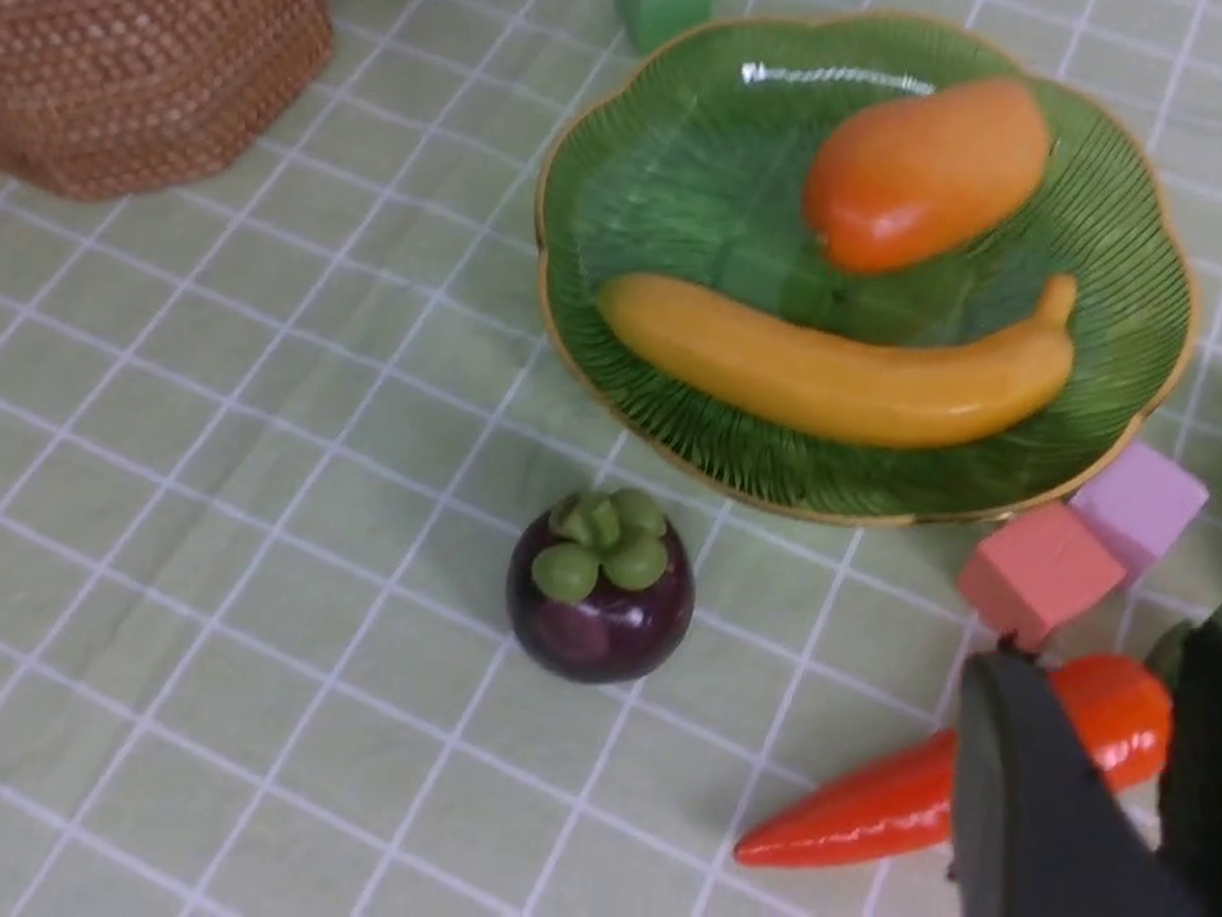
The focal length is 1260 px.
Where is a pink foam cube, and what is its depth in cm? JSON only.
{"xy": [1139, 502], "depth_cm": 43.3}
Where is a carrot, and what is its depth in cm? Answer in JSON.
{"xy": [874, 814], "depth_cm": 38.4}
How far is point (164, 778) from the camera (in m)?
0.417
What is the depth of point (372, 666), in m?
0.437
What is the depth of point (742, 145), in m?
0.548
